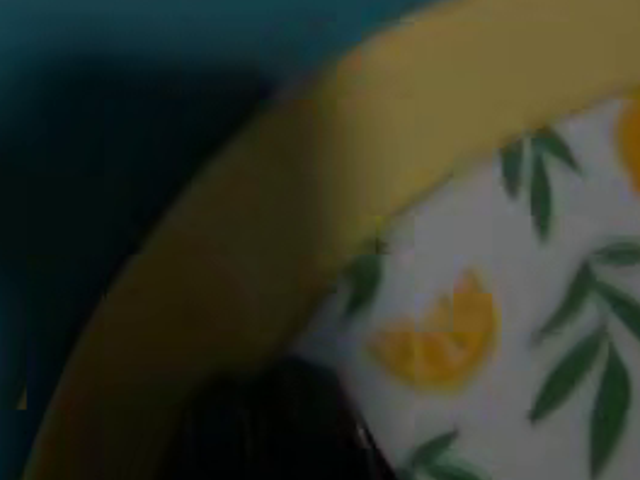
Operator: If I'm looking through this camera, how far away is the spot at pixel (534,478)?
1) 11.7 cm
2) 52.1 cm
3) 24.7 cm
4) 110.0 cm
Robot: 1
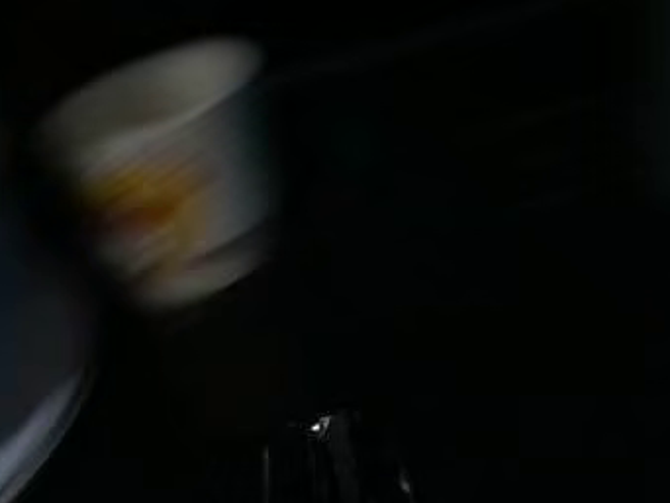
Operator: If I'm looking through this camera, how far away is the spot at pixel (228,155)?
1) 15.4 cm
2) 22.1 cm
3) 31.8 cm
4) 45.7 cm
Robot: 3
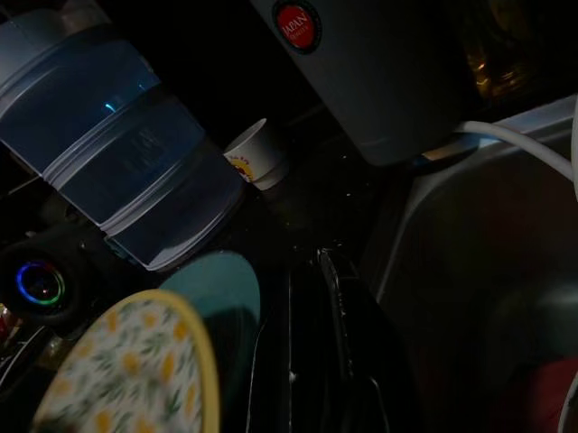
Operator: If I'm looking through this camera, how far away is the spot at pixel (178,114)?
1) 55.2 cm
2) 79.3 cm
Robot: 1
